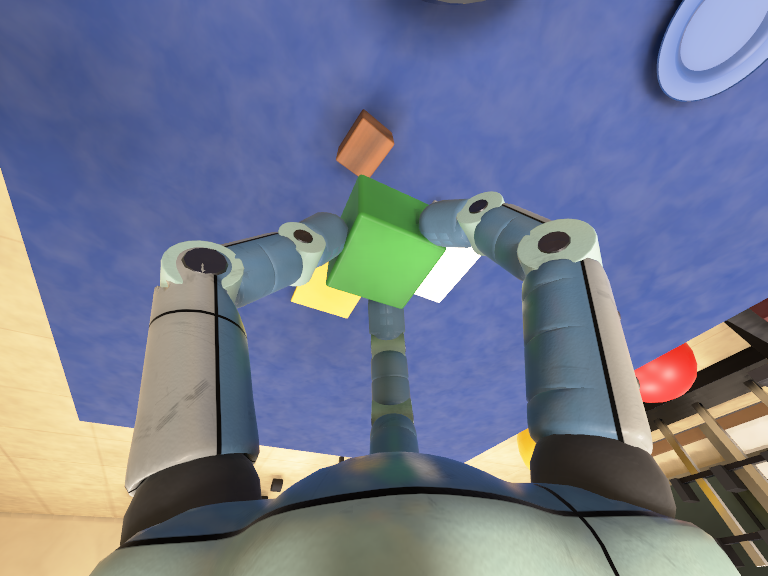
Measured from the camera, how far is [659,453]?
122.05 inches

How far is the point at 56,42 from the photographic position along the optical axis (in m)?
0.270

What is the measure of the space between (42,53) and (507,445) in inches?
142.57

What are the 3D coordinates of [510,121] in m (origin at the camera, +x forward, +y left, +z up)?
(0.329, -0.139, 0.183)

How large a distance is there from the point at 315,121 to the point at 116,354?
0.587 meters

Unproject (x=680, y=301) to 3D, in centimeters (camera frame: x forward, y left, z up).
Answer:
(53.9, -53.3, -2.4)

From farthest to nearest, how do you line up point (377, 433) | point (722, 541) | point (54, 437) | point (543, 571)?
point (54, 437), point (722, 541), point (377, 433), point (543, 571)

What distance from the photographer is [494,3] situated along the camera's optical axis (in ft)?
0.869

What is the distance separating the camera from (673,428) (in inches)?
114.23

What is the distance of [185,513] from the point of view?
40 millimetres

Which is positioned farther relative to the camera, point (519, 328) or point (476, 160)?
point (519, 328)

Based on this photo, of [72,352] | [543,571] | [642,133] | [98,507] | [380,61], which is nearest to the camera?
[543,571]

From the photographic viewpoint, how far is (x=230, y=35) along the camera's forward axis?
272 millimetres

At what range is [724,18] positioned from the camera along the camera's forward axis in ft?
0.901

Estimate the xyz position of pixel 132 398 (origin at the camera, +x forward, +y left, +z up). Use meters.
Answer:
(0.678, 0.569, -0.250)

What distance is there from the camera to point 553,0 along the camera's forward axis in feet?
0.871

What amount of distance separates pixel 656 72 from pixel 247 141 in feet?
1.418

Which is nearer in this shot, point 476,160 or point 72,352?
point 476,160

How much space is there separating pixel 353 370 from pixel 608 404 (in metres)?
0.622

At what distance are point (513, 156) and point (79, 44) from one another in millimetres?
441

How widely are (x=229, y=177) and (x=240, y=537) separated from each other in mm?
399

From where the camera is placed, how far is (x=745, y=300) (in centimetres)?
54.5

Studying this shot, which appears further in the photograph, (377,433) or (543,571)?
(377,433)
